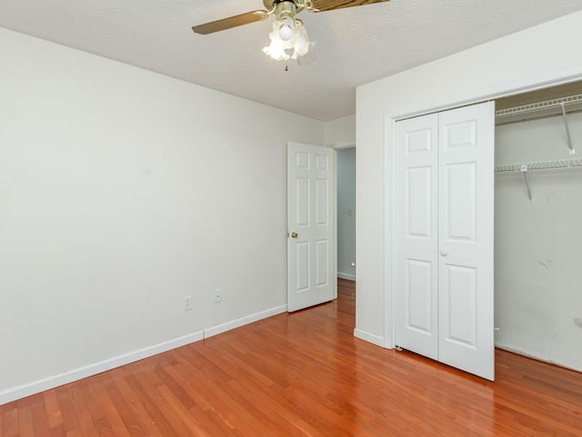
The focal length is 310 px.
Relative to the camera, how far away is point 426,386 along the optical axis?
225cm

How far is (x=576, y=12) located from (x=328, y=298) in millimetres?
3510

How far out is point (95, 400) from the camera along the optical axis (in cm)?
211

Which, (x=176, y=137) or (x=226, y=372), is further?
(x=176, y=137)

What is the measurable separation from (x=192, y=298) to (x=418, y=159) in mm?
2435

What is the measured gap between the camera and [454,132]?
8.08 ft

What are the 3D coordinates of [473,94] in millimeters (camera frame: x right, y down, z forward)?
(1355, -922, 2329)

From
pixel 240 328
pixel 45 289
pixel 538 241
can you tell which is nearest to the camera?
pixel 45 289

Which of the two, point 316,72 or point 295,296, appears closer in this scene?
point 316,72

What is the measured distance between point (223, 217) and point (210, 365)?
141cm

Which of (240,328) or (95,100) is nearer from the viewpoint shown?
(95,100)

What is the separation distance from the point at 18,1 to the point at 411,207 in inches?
119

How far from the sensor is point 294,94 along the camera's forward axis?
324 centimetres

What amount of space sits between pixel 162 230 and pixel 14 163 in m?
1.11

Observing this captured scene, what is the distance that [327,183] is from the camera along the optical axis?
13.7 feet

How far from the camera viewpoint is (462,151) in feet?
7.93

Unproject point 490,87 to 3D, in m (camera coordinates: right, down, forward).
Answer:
(1.44, -0.95, 2.26)

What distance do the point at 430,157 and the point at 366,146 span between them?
622 millimetres

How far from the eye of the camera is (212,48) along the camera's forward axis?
2.31 meters

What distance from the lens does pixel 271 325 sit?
11.1 feet

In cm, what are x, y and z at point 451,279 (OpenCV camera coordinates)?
(129, 49, 251)

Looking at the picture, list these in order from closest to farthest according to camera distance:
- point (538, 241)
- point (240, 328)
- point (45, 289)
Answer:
point (45, 289), point (538, 241), point (240, 328)

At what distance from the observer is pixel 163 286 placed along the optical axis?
9.23 feet
